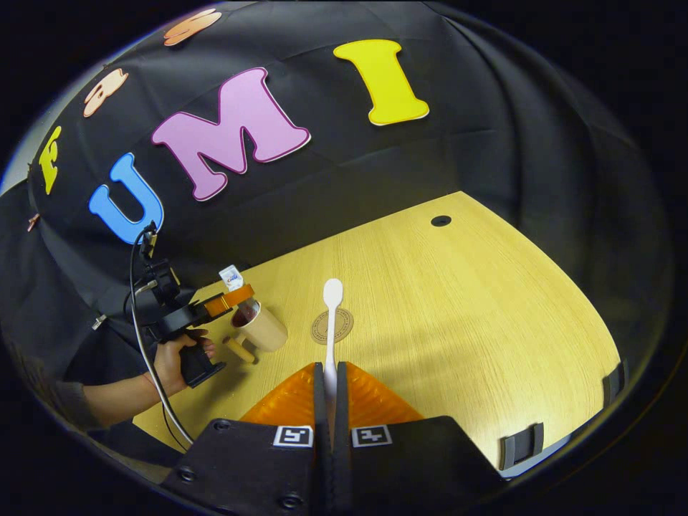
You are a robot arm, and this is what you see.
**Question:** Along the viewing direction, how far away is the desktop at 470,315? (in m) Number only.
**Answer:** 0.313

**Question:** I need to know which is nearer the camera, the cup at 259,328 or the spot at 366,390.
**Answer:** spot at 366,390

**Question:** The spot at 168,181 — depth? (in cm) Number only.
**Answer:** 47.3

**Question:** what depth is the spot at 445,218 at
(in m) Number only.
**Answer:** 0.558

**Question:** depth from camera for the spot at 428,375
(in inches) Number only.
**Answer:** 10.4

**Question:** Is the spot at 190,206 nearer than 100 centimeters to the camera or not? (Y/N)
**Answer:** Y

